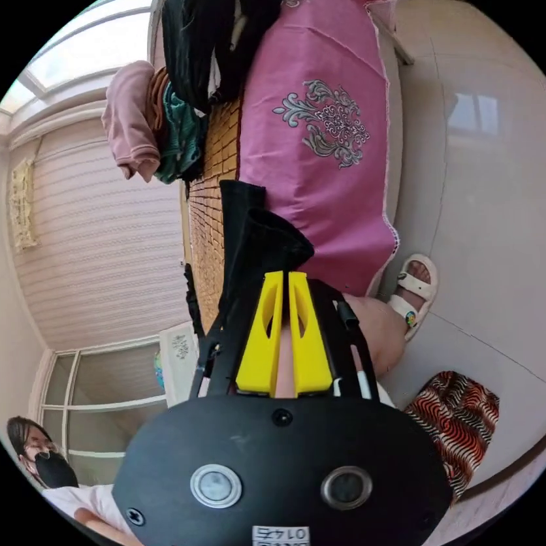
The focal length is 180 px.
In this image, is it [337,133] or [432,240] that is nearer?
[337,133]

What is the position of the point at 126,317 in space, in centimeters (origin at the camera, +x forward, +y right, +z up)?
(157.8, -159.5, -47.0)

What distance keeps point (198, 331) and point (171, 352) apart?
730mm

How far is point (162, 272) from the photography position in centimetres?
168.6

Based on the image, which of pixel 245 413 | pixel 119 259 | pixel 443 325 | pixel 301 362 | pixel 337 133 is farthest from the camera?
pixel 119 259

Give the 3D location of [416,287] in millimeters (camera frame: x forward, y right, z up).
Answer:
(357, 347, -34)

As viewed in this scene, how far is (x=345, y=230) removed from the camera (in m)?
0.21

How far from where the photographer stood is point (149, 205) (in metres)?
1.34

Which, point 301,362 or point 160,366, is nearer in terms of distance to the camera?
point 301,362

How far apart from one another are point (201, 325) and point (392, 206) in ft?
4.33

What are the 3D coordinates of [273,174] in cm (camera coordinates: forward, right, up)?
(17.1, -0.1, 10.0)

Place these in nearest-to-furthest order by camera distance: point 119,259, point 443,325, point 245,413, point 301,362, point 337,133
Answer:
1. point 245,413
2. point 301,362
3. point 337,133
4. point 443,325
5. point 119,259

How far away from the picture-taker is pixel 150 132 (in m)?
0.25

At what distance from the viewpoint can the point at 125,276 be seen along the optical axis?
1446mm

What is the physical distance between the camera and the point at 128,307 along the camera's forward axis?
61.84 inches

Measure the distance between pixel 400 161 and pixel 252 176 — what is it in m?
0.31

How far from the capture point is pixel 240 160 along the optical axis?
20.4 centimetres

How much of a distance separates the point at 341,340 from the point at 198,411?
0.198 ft

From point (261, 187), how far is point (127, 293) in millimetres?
2014

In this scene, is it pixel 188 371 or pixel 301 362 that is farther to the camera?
pixel 188 371

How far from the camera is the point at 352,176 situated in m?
0.19

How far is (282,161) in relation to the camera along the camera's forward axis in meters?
0.16

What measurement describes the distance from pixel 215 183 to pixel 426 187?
0.50 meters
